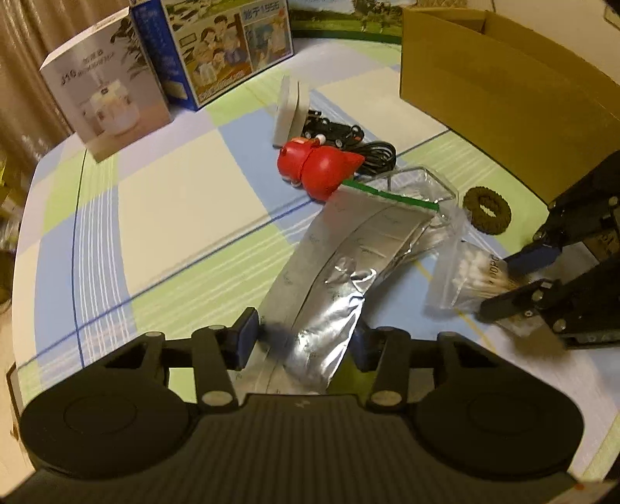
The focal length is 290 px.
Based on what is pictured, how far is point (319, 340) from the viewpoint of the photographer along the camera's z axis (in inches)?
5.24

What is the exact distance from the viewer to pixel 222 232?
0.816 ft

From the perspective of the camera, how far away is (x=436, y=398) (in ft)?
0.179

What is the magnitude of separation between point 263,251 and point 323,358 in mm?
124

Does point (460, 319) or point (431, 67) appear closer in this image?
point (460, 319)

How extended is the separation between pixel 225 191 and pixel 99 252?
155 millimetres

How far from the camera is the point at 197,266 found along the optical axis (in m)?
0.233

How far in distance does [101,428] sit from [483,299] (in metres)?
0.202

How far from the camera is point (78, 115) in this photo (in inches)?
10.70

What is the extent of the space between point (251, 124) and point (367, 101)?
0.152 m

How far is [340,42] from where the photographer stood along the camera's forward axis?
47.7cm

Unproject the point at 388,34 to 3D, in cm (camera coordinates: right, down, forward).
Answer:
(16.9, -41.8, 44.2)

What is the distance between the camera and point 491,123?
0.238 m

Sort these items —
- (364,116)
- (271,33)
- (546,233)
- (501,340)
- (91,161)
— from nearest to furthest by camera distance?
(546,233) < (501,340) < (364,116) < (91,161) < (271,33)

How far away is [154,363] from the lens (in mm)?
70

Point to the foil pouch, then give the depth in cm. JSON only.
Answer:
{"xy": [341, 268], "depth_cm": 14.3}

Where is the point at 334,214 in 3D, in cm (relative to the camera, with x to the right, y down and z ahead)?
(2.0, -2.0, 18.2)

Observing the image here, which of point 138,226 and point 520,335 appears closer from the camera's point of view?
point 520,335
